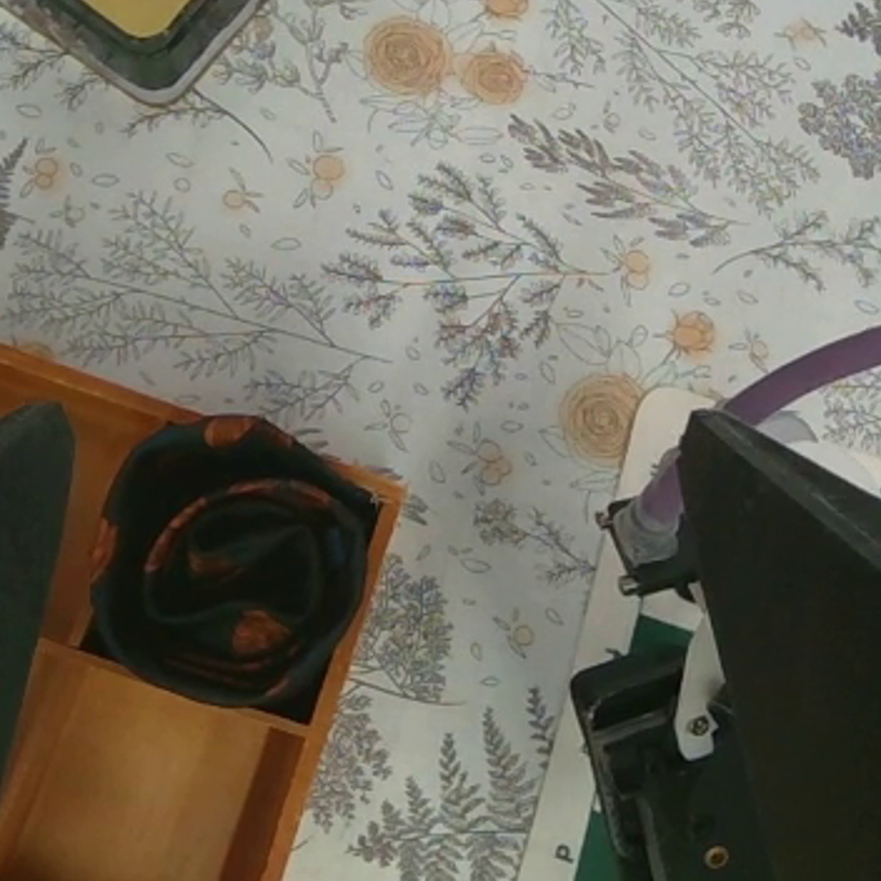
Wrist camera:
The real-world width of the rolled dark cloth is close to 8.5 centimetres.
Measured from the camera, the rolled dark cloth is 35.9 centimetres away.
